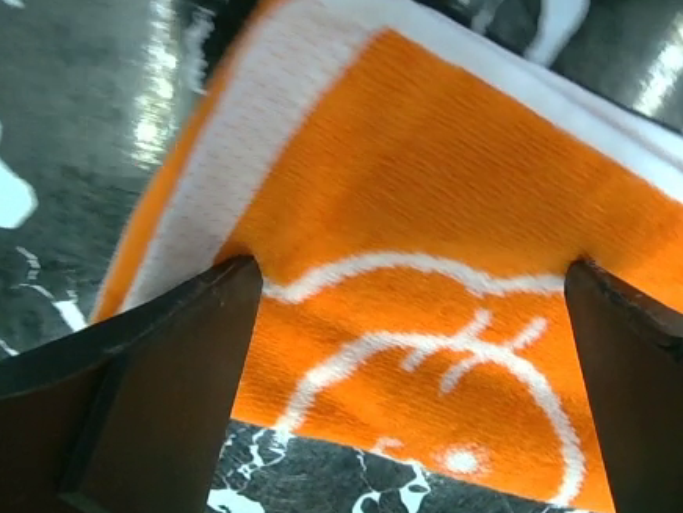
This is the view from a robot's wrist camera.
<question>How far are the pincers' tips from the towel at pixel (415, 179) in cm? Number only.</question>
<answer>2.8</answer>
